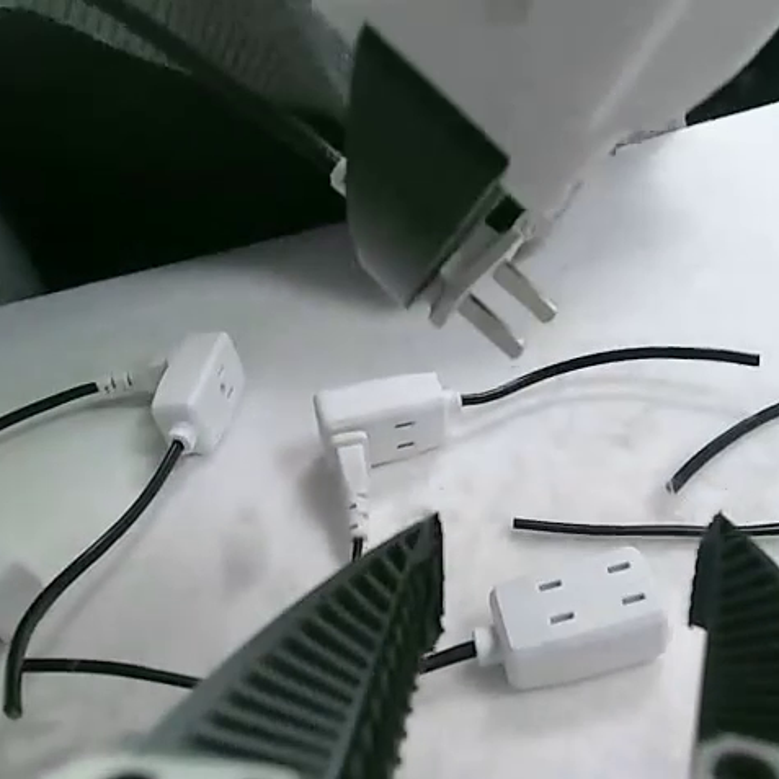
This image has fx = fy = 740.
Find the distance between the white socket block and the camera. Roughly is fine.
20 centimeters.

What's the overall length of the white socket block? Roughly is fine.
5 centimeters.

